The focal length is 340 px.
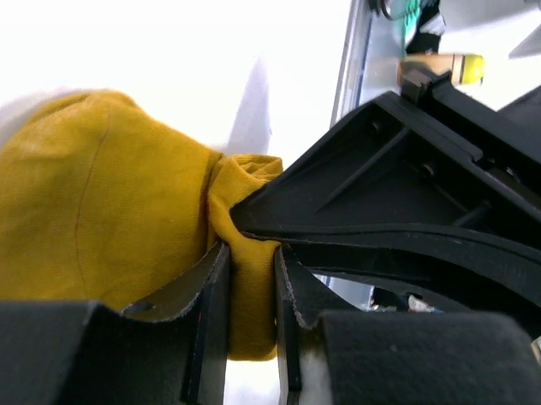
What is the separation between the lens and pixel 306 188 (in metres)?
0.14

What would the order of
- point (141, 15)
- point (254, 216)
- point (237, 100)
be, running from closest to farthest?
1. point (141, 15)
2. point (254, 216)
3. point (237, 100)

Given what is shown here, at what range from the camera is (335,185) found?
137 millimetres

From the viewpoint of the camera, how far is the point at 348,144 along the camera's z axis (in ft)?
0.48

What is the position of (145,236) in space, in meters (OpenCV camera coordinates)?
(-0.042, 0.011, 0.111)

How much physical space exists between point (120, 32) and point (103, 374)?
3.98 inches

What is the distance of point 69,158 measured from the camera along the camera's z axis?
85 millimetres

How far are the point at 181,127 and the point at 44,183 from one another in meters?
0.06

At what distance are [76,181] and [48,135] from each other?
0.01 m

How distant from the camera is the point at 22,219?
0.08 metres

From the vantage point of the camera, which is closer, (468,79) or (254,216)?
(254,216)

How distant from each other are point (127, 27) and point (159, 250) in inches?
2.91

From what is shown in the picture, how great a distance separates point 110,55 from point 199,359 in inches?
3.58

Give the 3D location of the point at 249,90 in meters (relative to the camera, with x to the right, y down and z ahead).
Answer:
(-0.011, -0.060, 0.179)

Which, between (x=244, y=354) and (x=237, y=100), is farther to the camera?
(x=237, y=100)

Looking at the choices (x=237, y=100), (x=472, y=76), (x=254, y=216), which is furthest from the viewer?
(x=472, y=76)

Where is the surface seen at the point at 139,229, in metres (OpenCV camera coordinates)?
(-0.043, 0.009, 0.109)

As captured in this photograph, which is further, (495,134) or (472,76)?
(472,76)

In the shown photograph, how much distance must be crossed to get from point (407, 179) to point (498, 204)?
0.03m

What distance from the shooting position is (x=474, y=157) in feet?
0.37

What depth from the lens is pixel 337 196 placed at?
0.13 metres

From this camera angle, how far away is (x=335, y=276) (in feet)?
0.50

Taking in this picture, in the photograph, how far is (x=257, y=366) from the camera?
23.3 cm
